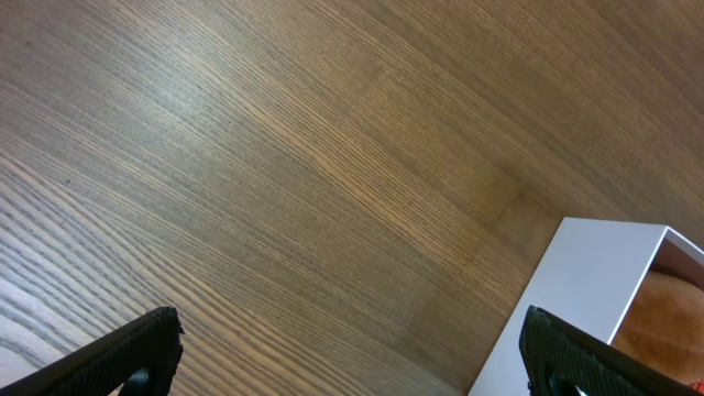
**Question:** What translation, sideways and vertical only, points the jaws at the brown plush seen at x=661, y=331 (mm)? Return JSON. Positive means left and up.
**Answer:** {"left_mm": -229, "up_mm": -130}

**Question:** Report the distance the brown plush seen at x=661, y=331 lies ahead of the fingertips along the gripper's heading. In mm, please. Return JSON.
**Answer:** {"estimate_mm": 121}

